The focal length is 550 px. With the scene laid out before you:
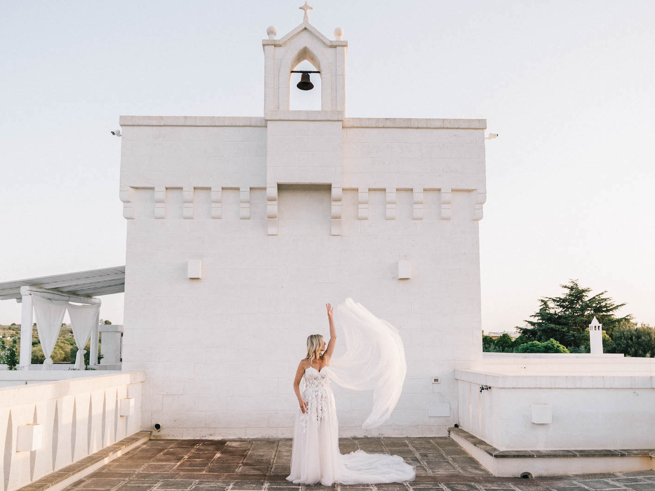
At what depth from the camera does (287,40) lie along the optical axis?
27.9 feet

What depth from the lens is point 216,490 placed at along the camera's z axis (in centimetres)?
511

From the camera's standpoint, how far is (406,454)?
22.6 feet

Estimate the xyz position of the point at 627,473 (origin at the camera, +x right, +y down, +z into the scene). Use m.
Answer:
(3.19, 2.43, 5.82)

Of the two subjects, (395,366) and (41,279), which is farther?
(41,279)

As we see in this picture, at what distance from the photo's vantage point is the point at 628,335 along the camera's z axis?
34.0 metres

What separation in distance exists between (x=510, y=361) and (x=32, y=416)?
22.8 feet

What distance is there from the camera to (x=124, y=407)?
284 inches

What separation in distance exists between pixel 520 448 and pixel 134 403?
200 inches

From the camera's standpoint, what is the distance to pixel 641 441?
20.5 feet

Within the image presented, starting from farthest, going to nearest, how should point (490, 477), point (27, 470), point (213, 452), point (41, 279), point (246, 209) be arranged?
point (41, 279)
point (246, 209)
point (213, 452)
point (490, 477)
point (27, 470)

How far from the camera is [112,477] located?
559 centimetres

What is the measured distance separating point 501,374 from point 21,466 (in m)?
5.48

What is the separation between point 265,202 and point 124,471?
4209 mm

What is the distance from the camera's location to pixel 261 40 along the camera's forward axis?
8.49 meters

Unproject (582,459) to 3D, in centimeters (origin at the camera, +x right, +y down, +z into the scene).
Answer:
(276, 231, 592)

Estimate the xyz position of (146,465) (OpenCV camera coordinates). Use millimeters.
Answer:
(-2075, 2510, 6229)

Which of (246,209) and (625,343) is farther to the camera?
(625,343)

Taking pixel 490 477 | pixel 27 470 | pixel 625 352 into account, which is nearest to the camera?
pixel 27 470

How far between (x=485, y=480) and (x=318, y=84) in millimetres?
6196

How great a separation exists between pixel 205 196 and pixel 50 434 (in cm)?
417

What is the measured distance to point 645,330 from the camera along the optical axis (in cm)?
3337

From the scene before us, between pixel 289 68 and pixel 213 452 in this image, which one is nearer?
pixel 213 452
